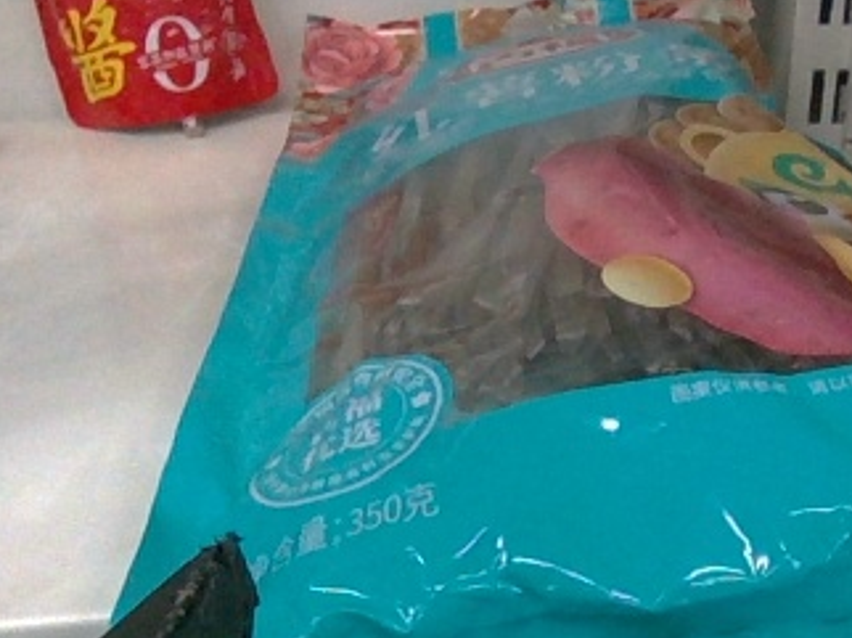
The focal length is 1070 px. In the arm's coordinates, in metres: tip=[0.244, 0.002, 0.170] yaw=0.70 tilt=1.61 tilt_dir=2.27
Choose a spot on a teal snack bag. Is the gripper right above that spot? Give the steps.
Teal snack bag: pixel (697, 377)
Going straight down, the gripper lands: below the image
Offset right in the image ≈ 0.013 m
Offset up in the image ≈ 0.100 m
Image right, in the arm's axes = (cos(yaw), sin(yaw)) = (cos(0.70), sin(0.70)) = (0.765, 0.644)
Image up, in the arm's axes = (-sin(yaw), cos(yaw)) = (-0.644, 0.765)
Move = offset right × image right + offset up × image up = 0.013 × (0.765, 0.644) + 0.100 × (-0.644, 0.765) = (-0.054, 0.085) m
New position = tip + move = (0.244, 0.002) + (-0.054, 0.085) = (0.190, 0.087) m
Length of the move = √((-0.054)² + 0.085²) = 0.101 m
Lined up (within 0.02 m)? 0.101 ≥ 0.02, so no
